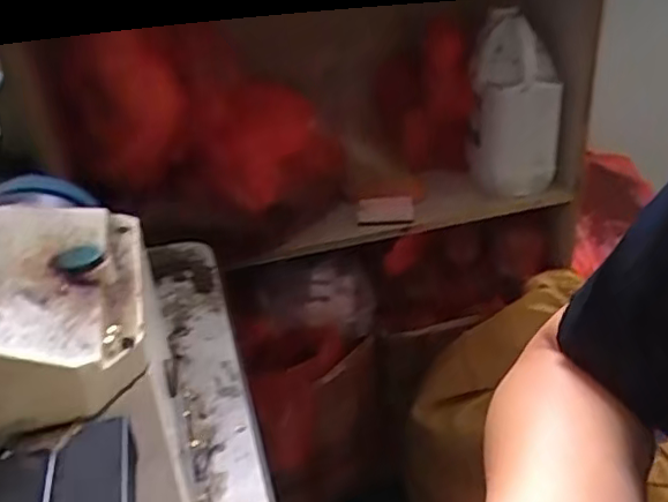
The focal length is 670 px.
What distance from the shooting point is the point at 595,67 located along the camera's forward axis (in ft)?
3.661

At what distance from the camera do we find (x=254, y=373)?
3.392 ft

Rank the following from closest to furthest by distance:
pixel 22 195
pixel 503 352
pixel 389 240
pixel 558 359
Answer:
pixel 558 359, pixel 22 195, pixel 503 352, pixel 389 240

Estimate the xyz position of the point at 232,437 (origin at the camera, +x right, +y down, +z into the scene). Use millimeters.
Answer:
(-84, 155, 561)

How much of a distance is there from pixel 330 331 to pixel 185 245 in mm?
398

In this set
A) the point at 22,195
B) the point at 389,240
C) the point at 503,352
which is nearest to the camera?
the point at 22,195

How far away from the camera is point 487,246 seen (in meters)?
1.284

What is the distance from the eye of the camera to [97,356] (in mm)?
327

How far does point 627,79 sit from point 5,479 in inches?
45.45

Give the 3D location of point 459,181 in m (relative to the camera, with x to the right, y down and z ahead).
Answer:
(0.238, -0.131, 1.276)

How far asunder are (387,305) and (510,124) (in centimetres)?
39.0

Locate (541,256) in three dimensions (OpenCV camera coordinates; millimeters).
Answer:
(421, 12, 1359)

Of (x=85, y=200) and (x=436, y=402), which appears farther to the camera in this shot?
(x=436, y=402)

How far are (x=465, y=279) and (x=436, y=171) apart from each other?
215 mm

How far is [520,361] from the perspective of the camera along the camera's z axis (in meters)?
0.392

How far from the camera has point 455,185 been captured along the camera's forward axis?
1253 mm

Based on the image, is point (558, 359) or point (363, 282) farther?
point (363, 282)

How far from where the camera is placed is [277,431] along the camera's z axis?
1061 millimetres

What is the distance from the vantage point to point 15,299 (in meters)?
0.343

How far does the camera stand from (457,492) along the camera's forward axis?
1.023 meters

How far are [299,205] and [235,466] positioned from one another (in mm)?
610

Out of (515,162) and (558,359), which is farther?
(515,162)

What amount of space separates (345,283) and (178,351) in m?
0.567
